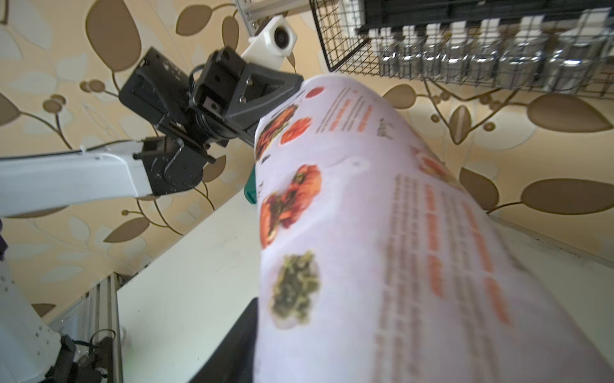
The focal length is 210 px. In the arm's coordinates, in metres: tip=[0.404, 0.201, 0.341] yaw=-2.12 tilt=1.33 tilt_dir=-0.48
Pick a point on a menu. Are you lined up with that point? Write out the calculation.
Menu: pixel (344, 165)
Going straight down, the gripper lands: below the image
Error right in the image ≈ 0.027 m
Error up in the image ≈ 0.029 m
Image right, in the arm's axes = (cos(yaw), sin(yaw)) = (cos(-2.12), sin(-2.12)) = (-0.522, -0.853)
Image up, in the arm's axes = (-sin(yaw), cos(yaw)) = (0.853, -0.522)
Move = error right × image right + error up × image up = 0.027 × (-0.522, -0.853) + 0.029 × (0.853, -0.522) = (0.011, -0.038) m
Target = tip + move = (0.404, 0.201) + (0.011, -0.038) = (0.415, 0.163) m
Distance to move = √(0.011² + (-0.038)²) = 0.040 m
Lined up (within 0.02 m)? 0.040 ≥ 0.02, so no
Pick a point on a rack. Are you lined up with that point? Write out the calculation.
Rack: pixel (519, 44)
Going straight down, the gripper lands: below the image
Error right in the image ≈ 0.173 m
Error up in the image ≈ 0.156 m
Image right, in the arm's axes = (cos(yaw), sin(yaw)) = (cos(-2.12), sin(-2.12)) = (-0.522, -0.853)
Image up, in the arm's axes = (-sin(yaw), cos(yaw)) = (0.853, -0.522)
Move = error right × image right + error up × image up = 0.173 × (-0.522, -0.853) + 0.156 × (0.853, -0.522) = (0.043, -0.229) m
Target = tip + move = (0.404, 0.201) + (0.043, -0.229) = (0.447, -0.028) m
Distance to move = √(0.043² + (-0.229)²) = 0.233 m
Lined up (within 0.02 m)? 0.233 ≥ 0.02, so no
